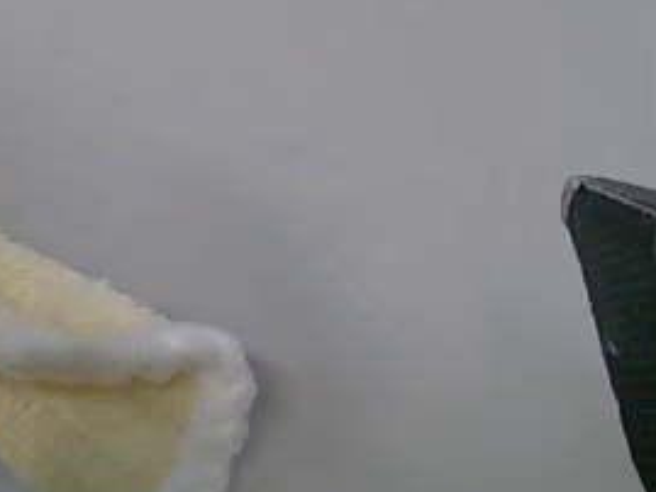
**Question:** Say how far pixel (x=647, y=254) is from pixel (x=318, y=305).
A) 8.5 centimeters
B) 0.8 centimeters
C) 1.8 centimeters
D) 3.9 centimeters
**Answer:** A) 8.5 centimeters

**Question:** Measured from the camera, is pixel (x=91, y=383) farther than pixel (x=647, y=254)?
A) Yes
B) No
**Answer:** A) Yes

**Question:** In this picture, how far from the camera is pixel (x=359, y=383)?
A) 16.5 centimeters
B) 24.6 centimeters
**Answer:** A) 16.5 centimeters

